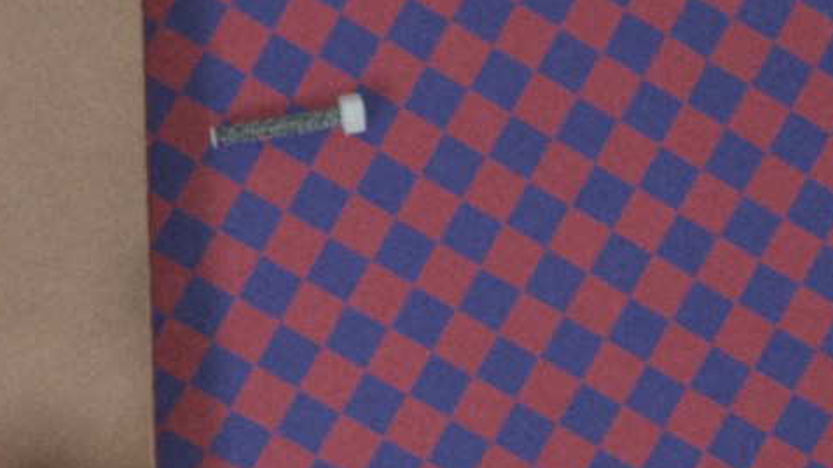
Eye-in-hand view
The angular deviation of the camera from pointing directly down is 9 deg.
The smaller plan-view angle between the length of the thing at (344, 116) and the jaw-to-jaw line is 10 deg.
